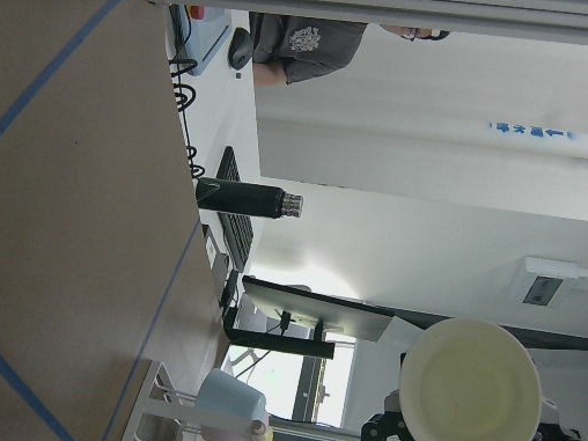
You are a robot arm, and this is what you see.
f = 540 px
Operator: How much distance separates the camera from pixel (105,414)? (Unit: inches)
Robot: ~24.8in.
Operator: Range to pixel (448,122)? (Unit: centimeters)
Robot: ~253.4cm.
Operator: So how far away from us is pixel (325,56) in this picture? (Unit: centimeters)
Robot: ~182.0cm.
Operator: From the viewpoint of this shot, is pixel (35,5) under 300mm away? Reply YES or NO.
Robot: NO.
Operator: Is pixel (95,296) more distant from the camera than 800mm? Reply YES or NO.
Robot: NO.
